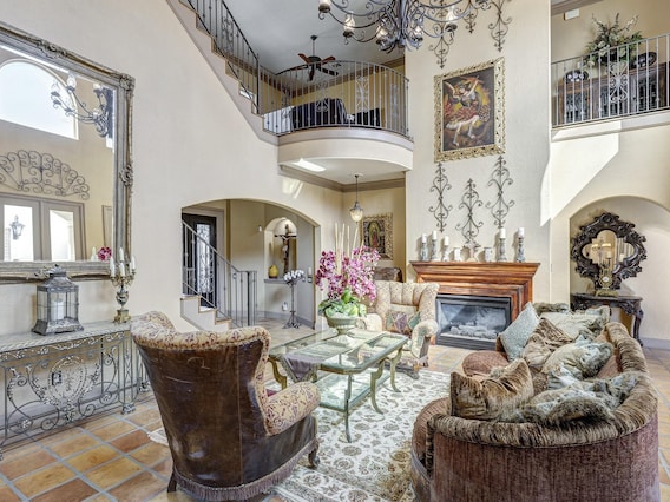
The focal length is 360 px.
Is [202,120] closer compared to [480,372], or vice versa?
[480,372]

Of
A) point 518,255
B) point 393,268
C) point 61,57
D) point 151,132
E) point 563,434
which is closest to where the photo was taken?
point 563,434

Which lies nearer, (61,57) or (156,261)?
(61,57)

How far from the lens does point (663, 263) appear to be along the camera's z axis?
544 cm

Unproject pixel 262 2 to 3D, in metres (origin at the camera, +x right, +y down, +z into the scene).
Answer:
(-1.17, -3.99, 5.68)

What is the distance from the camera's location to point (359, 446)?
2649 mm

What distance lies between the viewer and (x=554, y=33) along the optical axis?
6.12 m

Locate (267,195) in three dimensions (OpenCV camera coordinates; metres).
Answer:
(-1.02, -0.84, 5.29)

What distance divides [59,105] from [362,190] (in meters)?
5.26

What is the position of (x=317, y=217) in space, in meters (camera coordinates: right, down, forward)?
(-0.33, -0.62, 6.58)

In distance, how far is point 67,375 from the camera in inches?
122

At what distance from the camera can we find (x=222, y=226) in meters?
7.83

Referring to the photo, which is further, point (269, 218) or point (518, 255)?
point (269, 218)

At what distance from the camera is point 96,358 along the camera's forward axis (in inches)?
131

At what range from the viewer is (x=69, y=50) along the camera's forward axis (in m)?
3.08

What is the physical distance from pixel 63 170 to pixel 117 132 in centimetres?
64

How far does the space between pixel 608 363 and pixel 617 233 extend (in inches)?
169

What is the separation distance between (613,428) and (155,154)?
4136 millimetres

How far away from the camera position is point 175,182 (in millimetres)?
3926

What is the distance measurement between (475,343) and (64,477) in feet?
16.8

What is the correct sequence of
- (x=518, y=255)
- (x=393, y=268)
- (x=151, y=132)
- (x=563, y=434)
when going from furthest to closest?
(x=393, y=268), (x=518, y=255), (x=151, y=132), (x=563, y=434)

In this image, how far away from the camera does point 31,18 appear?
2833 mm

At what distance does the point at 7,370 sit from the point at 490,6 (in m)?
7.13
